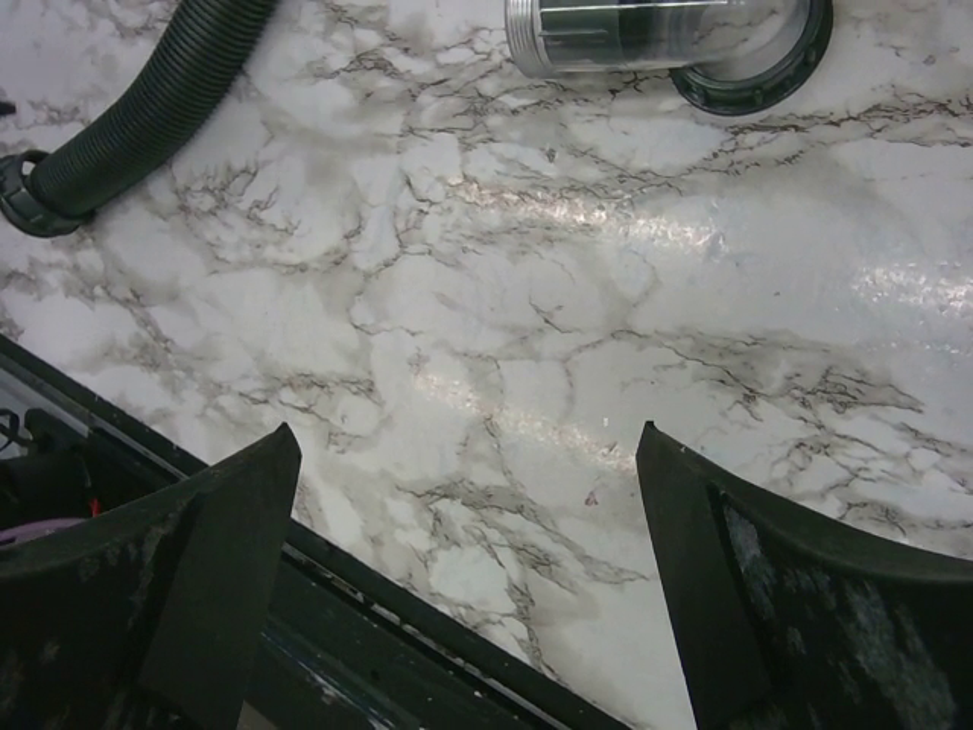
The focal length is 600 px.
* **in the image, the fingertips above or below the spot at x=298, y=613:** above
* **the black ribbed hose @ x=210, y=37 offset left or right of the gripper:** 17.4cm to the left
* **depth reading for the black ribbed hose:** 38.6cm
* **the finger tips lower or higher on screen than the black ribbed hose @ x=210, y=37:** lower
